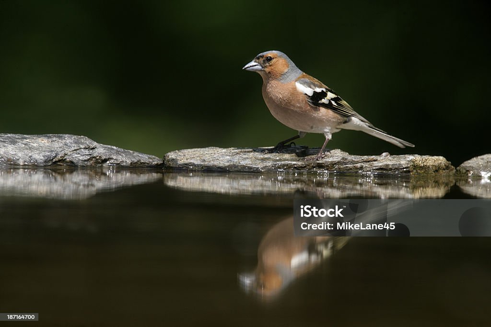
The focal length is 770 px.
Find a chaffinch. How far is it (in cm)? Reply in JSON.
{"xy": [307, 102], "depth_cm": 59.1}
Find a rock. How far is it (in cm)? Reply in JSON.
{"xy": [299, 162], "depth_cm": 58.7}
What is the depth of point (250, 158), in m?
0.599
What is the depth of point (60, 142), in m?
0.617
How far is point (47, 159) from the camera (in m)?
0.591
